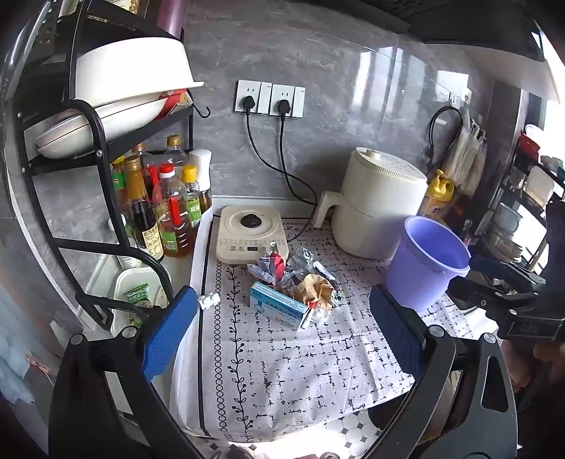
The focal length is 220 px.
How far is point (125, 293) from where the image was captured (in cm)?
33.7

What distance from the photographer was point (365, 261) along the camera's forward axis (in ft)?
1.845

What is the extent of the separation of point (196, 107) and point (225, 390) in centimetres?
61.8

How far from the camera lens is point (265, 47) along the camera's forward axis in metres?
0.404

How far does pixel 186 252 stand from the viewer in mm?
487

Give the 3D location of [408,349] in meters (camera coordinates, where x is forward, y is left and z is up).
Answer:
(0.068, -0.052, -0.051)

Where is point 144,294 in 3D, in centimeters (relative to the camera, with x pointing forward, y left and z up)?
(33.9, 26.0, -12.9)

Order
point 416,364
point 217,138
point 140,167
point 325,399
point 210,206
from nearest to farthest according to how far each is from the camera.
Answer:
point 416,364, point 325,399, point 140,167, point 217,138, point 210,206

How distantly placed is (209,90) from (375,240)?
57.3cm

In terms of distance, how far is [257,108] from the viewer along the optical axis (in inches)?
19.47

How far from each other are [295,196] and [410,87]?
534mm

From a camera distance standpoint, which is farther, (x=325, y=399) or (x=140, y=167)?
(x=140, y=167)

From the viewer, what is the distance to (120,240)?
0.637 ft

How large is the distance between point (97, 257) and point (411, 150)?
0.957 metres

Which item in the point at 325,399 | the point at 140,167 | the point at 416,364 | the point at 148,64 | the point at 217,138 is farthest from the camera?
the point at 217,138

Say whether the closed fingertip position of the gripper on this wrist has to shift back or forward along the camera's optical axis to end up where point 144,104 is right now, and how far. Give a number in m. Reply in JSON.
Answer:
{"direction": "forward", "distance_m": 0.044}

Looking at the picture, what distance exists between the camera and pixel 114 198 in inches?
6.74

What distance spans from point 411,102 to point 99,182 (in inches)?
34.79

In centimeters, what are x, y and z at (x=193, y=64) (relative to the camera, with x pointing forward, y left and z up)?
(39.9, 22.2, 40.6)

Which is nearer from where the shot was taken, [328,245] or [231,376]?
[231,376]

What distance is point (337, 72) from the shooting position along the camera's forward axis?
0.465 m

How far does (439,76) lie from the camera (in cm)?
46.2

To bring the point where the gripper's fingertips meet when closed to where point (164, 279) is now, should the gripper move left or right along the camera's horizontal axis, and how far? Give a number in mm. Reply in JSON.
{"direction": "left", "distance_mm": 146}

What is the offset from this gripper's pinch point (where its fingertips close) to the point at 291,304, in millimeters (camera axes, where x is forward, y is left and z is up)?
(222, -16, -97)

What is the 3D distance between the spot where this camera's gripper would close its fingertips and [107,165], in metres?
0.190

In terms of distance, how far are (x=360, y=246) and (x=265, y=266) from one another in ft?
0.887

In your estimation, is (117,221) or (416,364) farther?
(117,221)
